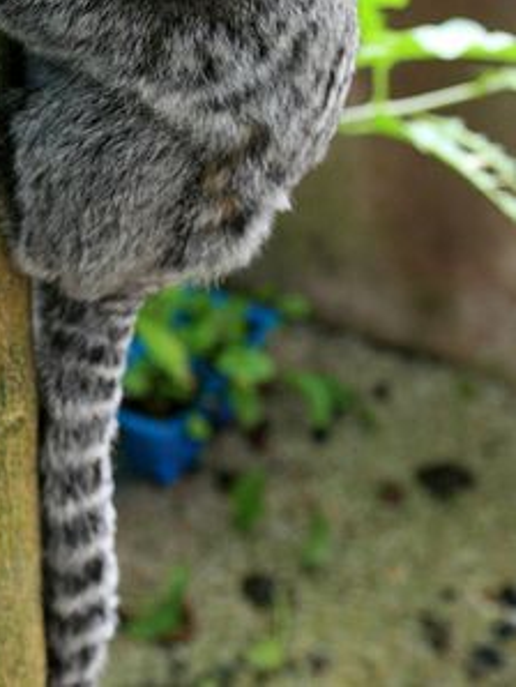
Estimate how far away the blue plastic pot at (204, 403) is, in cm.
146.8
